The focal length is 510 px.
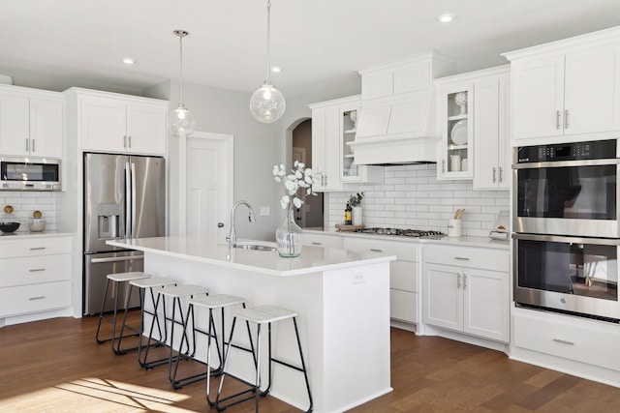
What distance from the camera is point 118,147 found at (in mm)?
5613

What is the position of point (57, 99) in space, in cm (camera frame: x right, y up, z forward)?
(-272, 116, 546)

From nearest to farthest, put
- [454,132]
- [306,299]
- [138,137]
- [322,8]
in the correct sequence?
[306,299] < [322,8] < [454,132] < [138,137]

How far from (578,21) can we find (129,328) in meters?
4.51

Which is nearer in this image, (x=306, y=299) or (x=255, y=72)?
(x=306, y=299)

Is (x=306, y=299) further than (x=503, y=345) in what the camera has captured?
No

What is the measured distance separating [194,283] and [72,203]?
220 centimetres

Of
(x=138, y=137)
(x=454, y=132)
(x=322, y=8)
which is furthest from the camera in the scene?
(x=138, y=137)

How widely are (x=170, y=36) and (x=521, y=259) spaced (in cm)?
343

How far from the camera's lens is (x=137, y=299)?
222 inches

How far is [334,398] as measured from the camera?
9.78ft

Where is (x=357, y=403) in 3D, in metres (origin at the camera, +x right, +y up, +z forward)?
(0.29, -1.21, 3.10)

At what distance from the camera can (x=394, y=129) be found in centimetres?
505

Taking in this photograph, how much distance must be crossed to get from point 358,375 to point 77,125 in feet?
13.1

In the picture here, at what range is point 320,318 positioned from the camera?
295 centimetres

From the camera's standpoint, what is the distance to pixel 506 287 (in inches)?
160

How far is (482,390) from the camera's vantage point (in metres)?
3.36

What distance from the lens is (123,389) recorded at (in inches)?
133

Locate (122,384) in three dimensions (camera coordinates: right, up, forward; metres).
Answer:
(-1.28, -1.22, 3.47)

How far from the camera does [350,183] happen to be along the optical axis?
5789 millimetres

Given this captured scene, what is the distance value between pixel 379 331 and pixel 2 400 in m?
2.42

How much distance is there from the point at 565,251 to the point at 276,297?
83.4 inches

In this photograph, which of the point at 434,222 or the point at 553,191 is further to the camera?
the point at 434,222
